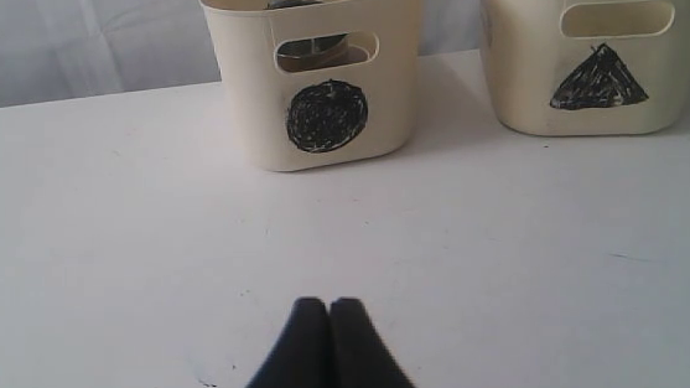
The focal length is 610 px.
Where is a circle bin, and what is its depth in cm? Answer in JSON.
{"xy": [310, 113], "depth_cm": 48.6}
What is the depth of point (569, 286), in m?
0.38
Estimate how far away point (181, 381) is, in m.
0.34
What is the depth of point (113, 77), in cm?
77.6
